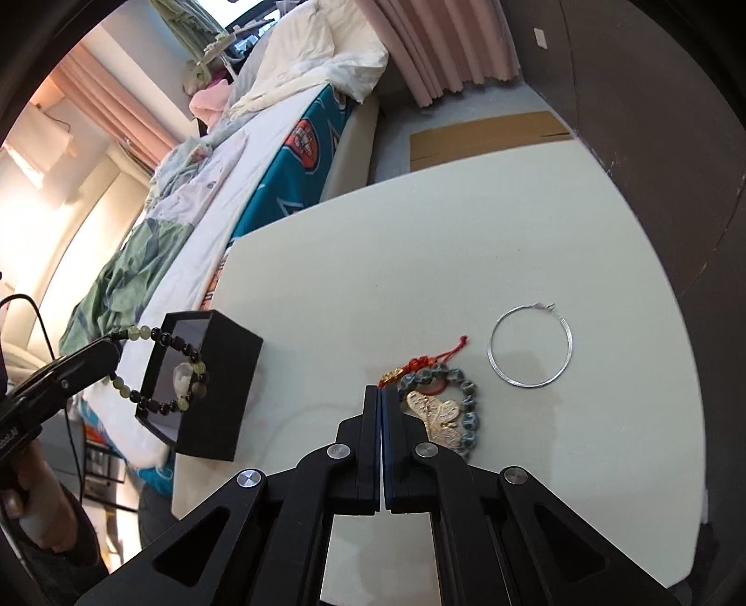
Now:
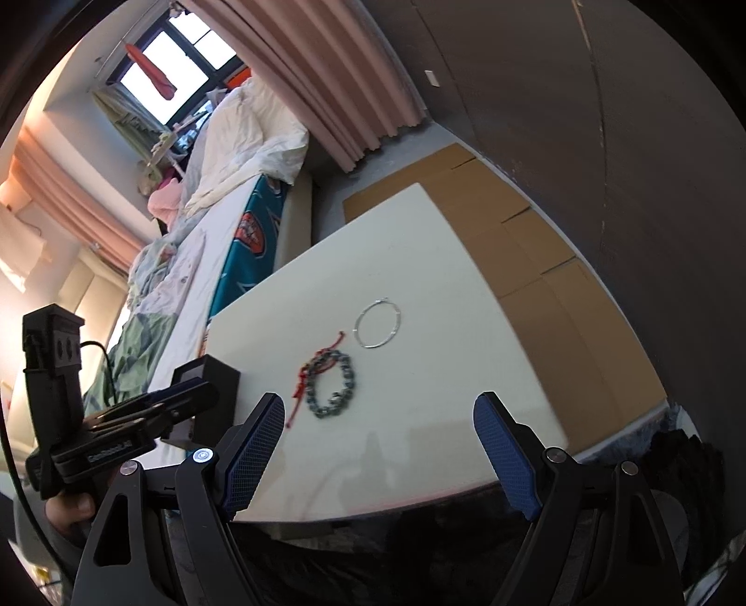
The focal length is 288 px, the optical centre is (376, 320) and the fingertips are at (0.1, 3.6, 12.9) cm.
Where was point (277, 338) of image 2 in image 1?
[333, 300]
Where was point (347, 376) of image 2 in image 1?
[471, 426]
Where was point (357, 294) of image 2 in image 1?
[497, 276]
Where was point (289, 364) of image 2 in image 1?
[354, 356]
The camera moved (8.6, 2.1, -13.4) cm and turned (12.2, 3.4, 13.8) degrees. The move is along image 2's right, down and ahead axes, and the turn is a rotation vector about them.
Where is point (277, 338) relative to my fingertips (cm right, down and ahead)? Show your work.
In image 1: (333, 300)
Lens distortion: too large to triangulate
Depth ≈ 35.7 cm
Right of the camera ≈ -12.9 cm
Down from the camera ≈ 2.3 cm
Offset = (right, down, depth) - fingertips = (-12.9, 2.3, 35.7) - (0.1, 3.6, 12.9) = (-13.0, -1.3, 22.8) cm
If I closed now, would that point be between the fingertips? no
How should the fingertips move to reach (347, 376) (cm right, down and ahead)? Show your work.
In image 1: (471, 426)
Lens distortion: small
With the camera's turn undone = (471, 426) rotated by (-12.2, -3.4, -13.8) degrees = (493, 472)
Disparity in x = 493 - 347 = 146 px
Pixels from centre = 493 - 376 = 117 px
Depth = (focal length · move right - pixels from centre · move ahead) / disparity = (288 · 8.6 - 117 · (-13.4)) / 146 = (2476.8 - (-1567.8)) / 146 = 4044.6 / 146 = 27.7 cm
Right of the camera = (x - centre x) · depth / focal length = (347 - 376) · 27.7 / 288 = -2.8 cm
Down from the camera = (y - centre y) · depth / focal length = (376 - 320) · 27.7 / 288 = 5.4 cm
Offset = (right, down, depth) - fingertips = (-2.8, 5.4, 27.7) - (0.1, 3.6, 12.9) = (-2.9, 1.8, 14.8) cm
If I closed now, would that point be between the fingertips? no
